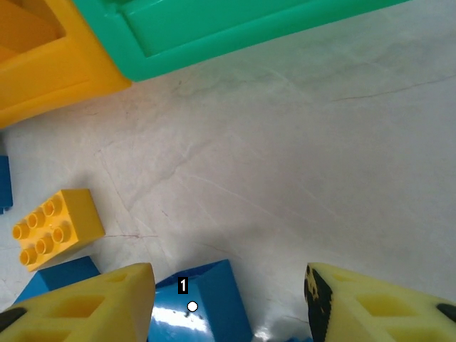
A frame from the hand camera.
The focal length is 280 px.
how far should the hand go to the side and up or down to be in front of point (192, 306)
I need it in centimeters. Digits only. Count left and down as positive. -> (1.4, 2.2)
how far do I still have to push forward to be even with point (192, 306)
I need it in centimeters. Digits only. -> 0.6
